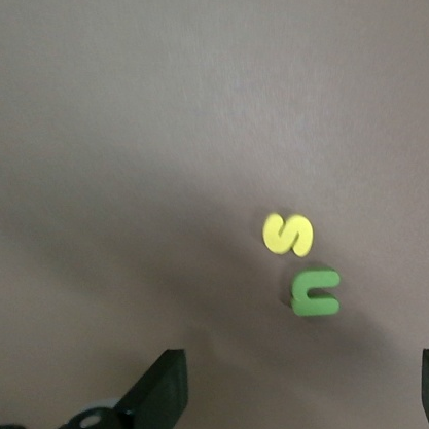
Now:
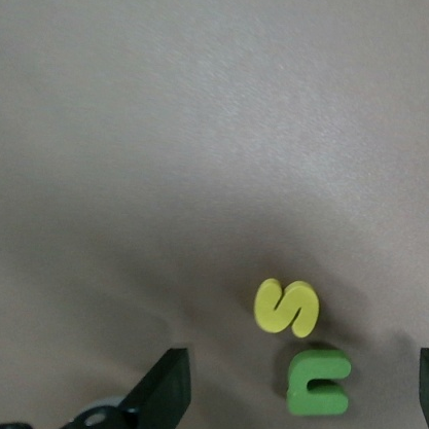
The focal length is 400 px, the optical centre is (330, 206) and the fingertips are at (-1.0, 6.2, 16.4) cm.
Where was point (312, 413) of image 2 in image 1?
[311, 313]
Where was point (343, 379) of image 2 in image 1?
[334, 287]
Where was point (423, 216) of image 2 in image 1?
[390, 160]
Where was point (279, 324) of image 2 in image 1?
[283, 246]
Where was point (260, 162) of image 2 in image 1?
[260, 121]
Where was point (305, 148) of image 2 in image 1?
[294, 109]
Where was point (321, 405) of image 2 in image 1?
[318, 308]
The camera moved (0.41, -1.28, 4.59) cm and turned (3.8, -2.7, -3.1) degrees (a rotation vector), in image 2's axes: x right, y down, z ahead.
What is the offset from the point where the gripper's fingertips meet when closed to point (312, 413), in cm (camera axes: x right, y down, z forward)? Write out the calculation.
Same point in image 1: (311, 313)
Lens distortion: small
With the camera's turn undone = (311, 313) rotated by (-3.8, 2.7, 3.1) degrees = (323, 341)
Shift in y = 341 − 413 = -72 px
Pixels from centre = 341 − 206 = 135 px
Depth = (focal length × move down − pixels from centre × move ahead) / shift = (400 × (-1.28) − 135 × 4.59) / (-72) = (-512 − 619.65) / (-72) = -1131.65 / (-72) = 15.7 cm
Right of the camera = (x − centre x) × depth / focal length = (312 − 330) × 15.7 / 400 = -0.7 cm
Down from the camera = (y − centre y) × depth / focal length = (413 − 206) × 15.7 / 400 = 8.1 cm
From the fingertips = (right, down, depth) − fingertips = (-0.7, 8.1, 15.7) − (-1.0, 6.2, 16.4) = (0.3, 1.9, -0.7) cm
Would closing now pinch that exact spot? no
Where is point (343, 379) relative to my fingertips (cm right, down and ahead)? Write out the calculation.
Same point in image 1: (334, 287)
Lens distortion: small
With the camera's turn undone = (334, 287) rotated by (-3.8, 2.7, 3.1) degrees = (348, 316)
Shift in y = 316 − 379 = -63 px
Pixels from centre = 316 − 206 = 110 px
Depth = (focal length × move down − pixels from centre × move ahead) / shift = (400 × (-1.28) − 110 × 4.59) / (-63) = (-512 − 504.9) / (-63) = -1016.9 / (-63) = 16.1 cm
Right of the camera = (x − centre x) × depth / focal length = (343 − 330) × 16.1 / 400 = 0.5 cm
Down from the camera = (y − centre y) × depth / focal length = (379 − 206) × 16.1 / 400 = 7.0 cm
From the fingertips = (right, down, depth) − fingertips = (0.5, 7.0, 16.1) − (-1.0, 6.2, 16.4) = (1.5, 0.8, -0.3) cm
Would closing now pinch that exact spot? yes
